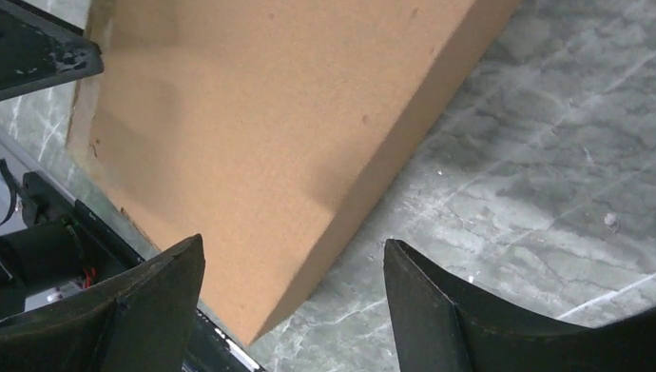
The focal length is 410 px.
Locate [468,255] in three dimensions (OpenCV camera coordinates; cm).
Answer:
(7.2, 3.6, 21.6)

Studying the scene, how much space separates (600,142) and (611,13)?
5.0 centimetres

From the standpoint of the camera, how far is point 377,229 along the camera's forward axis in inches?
9.41

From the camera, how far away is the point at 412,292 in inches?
4.30

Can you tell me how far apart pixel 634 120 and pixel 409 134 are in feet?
0.291

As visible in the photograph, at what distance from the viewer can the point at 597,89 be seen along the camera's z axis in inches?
6.86

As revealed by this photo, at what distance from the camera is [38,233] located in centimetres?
36.8

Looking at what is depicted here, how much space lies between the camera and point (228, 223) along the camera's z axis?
20.8 cm

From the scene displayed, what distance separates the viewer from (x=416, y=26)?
0.140m

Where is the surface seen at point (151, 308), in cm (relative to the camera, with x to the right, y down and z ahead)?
(-4.3, 3.0, 9.9)

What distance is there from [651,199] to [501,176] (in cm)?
5.8

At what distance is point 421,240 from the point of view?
22.7 cm

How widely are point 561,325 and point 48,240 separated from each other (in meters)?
0.423

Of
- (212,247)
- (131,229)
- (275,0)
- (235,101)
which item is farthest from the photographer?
(131,229)

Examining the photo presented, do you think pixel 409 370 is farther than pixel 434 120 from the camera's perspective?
No

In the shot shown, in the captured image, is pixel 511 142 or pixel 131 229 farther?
pixel 131 229

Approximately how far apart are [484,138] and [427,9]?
83mm

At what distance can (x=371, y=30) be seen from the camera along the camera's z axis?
14.9 centimetres

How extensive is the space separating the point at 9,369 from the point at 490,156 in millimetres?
195

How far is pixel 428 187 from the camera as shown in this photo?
219 millimetres

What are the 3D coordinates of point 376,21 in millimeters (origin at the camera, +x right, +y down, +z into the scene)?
(17, -58, 147)

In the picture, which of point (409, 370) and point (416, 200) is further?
point (416, 200)

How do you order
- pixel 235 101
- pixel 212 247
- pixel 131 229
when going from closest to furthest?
pixel 235 101 < pixel 212 247 < pixel 131 229
